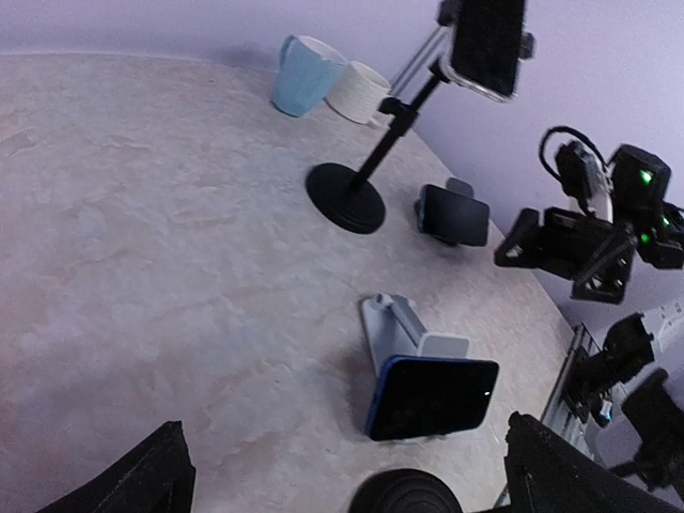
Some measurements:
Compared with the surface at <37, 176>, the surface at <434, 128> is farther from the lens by 25.3 in.
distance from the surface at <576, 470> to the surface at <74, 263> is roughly 12.0 in
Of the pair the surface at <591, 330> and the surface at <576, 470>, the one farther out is the surface at <591, 330>.
